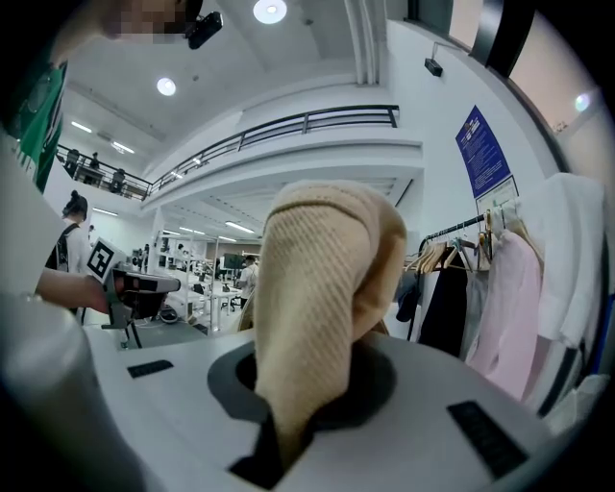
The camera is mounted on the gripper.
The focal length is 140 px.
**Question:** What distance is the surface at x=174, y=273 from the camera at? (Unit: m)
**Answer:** roughly 2.56 metres

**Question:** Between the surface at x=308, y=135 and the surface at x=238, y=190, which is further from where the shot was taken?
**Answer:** the surface at x=238, y=190

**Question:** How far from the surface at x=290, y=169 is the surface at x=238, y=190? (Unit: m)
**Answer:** roughly 1.10 metres

